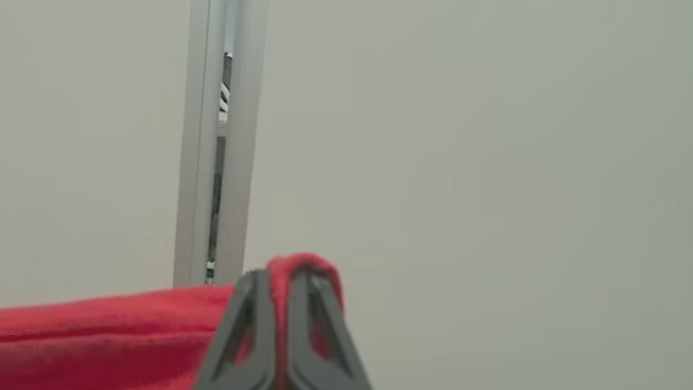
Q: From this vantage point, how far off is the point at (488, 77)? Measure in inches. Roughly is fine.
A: 24in
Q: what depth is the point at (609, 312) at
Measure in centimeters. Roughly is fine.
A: 64cm
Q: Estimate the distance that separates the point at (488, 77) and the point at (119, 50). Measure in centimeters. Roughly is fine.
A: 37cm
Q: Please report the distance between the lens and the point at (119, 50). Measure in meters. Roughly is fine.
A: 0.61m
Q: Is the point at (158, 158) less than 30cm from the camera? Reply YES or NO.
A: NO
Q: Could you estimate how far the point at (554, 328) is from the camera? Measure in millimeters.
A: 637mm
